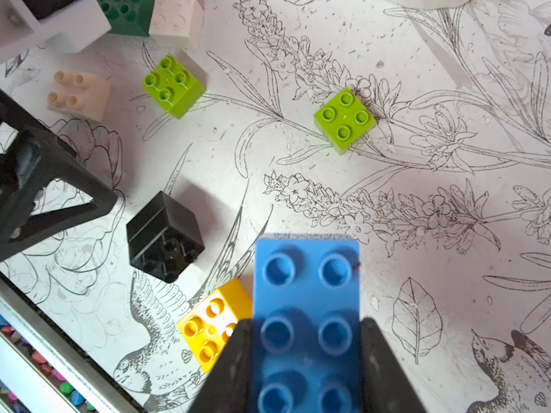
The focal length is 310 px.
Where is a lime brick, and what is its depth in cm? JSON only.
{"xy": [345, 120], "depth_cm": 21.7}
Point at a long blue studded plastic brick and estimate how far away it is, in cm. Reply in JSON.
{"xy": [305, 378], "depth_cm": 8.2}
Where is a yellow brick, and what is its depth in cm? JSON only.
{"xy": [206, 326], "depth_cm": 18.5}
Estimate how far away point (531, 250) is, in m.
0.214
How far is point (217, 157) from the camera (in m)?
0.240
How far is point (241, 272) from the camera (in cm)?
22.5
